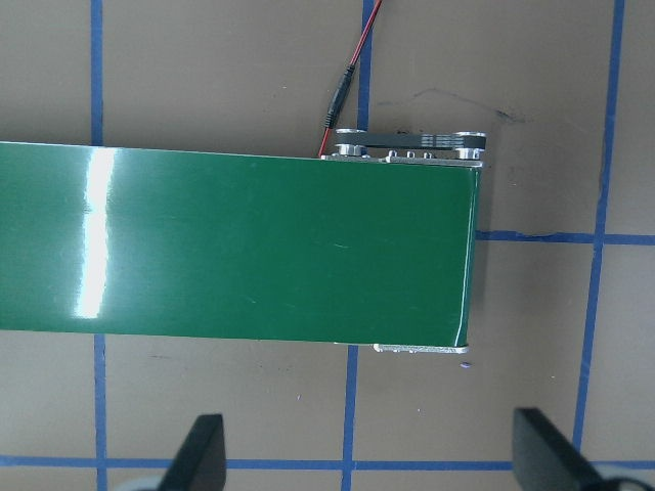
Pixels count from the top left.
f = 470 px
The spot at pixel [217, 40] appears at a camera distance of 42.7 cm.
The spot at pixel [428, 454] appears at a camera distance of 48.5 cm.
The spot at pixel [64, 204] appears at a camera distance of 37.2 cm.
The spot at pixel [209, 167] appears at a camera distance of 37.3 cm.
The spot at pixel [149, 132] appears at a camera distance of 43.4 cm.
